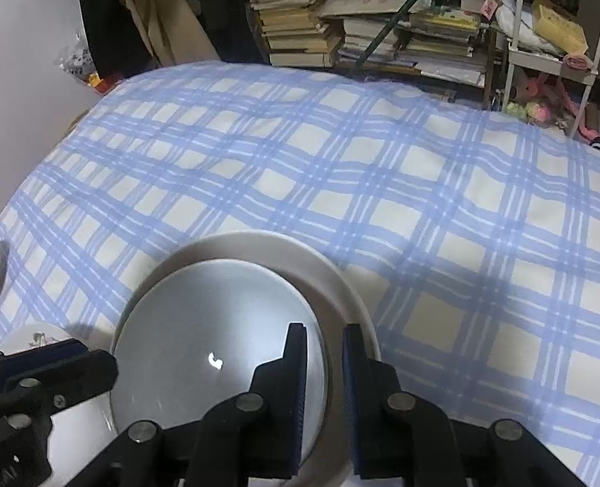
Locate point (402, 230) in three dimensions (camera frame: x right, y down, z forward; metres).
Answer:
(0.065, -0.009, 0.215)

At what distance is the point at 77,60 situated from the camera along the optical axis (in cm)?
85.8

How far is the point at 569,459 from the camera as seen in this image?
114mm

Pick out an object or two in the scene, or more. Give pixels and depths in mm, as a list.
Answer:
- white trolley (562,11): 453 mm

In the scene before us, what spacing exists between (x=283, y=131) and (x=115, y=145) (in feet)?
0.724

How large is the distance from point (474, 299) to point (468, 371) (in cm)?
4.4

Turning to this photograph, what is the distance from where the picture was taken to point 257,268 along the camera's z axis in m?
0.153

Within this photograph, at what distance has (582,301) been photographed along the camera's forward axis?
0.158 m

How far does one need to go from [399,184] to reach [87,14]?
1.094 m

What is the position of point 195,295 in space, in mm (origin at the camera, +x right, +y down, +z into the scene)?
(-50, 25, 160)

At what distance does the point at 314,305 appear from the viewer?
14.4cm

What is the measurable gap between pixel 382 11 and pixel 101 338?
2.990 ft

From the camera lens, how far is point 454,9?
27.19 inches

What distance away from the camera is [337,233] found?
8.89 inches

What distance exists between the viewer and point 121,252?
260 millimetres

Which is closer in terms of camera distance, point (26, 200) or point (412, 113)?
point (412, 113)

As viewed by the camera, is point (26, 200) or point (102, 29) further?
point (102, 29)
